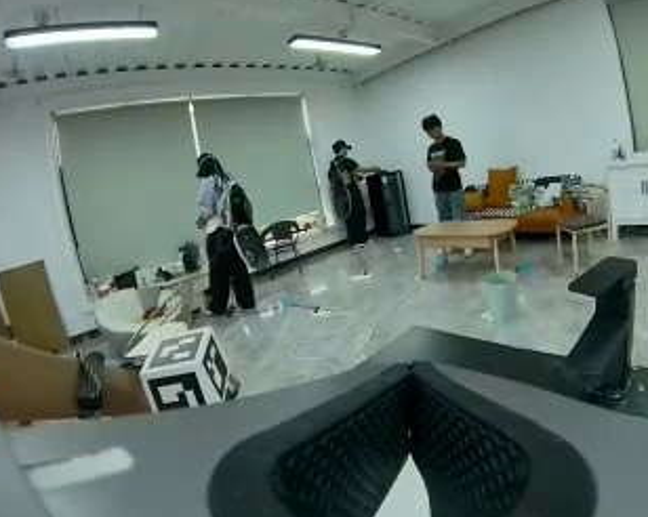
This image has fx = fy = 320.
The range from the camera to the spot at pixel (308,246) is 4914 millimetres.
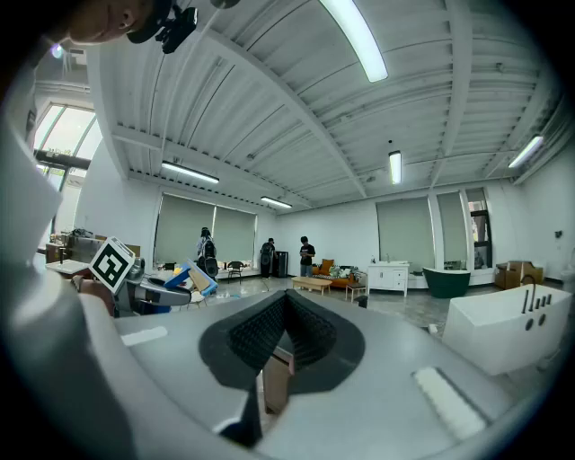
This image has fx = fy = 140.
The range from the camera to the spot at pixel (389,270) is 2782 millimetres.
